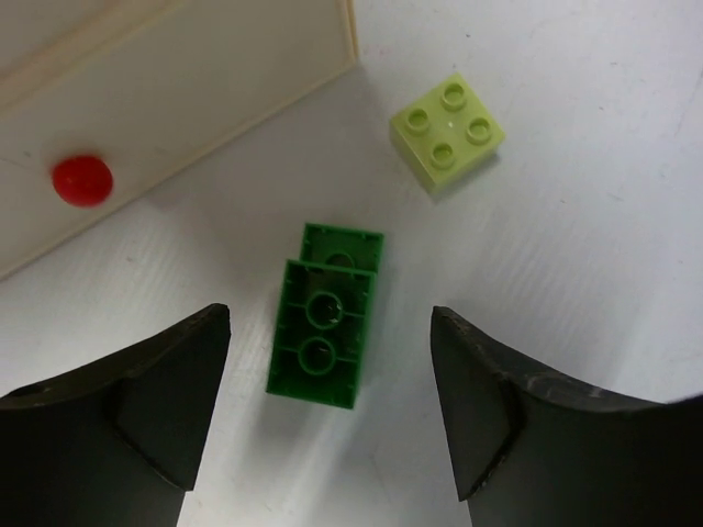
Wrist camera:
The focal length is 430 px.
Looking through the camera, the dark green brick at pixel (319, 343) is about 153 mm away.
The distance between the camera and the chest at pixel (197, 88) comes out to 148 mm.
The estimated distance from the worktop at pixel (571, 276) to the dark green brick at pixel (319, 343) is 104 mm.
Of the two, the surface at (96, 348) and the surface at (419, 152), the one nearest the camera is the surface at (419, 152).
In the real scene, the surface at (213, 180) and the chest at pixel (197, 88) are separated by 48 mm, point to point.
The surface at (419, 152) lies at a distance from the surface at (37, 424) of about 140 mm.
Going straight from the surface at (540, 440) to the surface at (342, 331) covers 92 mm.
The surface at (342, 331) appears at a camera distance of 153 mm.
